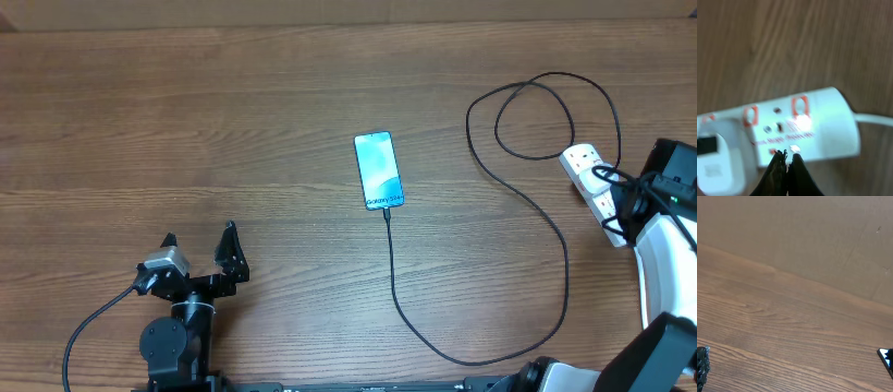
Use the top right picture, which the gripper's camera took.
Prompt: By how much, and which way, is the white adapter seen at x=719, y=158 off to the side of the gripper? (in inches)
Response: About 2.5 in to the left, I think.

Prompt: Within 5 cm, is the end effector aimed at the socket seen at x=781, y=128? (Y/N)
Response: Y.

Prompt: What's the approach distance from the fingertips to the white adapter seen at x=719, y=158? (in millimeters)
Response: Still 46 mm.

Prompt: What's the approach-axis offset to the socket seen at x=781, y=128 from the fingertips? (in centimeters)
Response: Around 7.9 cm forward.

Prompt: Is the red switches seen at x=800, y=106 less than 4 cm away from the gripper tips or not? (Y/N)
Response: N.

